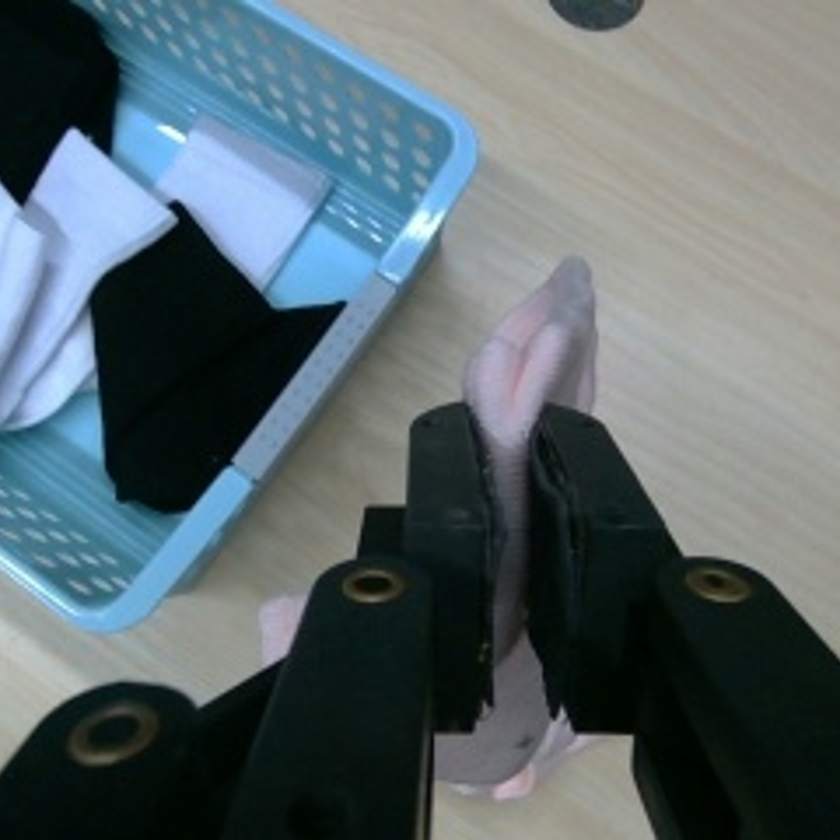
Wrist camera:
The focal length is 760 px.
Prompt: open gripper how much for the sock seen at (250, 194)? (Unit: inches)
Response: Approx. 2.7 inches

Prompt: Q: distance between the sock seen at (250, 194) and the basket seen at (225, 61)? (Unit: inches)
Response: Approx. 2.2 inches

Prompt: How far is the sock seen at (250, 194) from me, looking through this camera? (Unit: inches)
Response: Approx. 13.4 inches

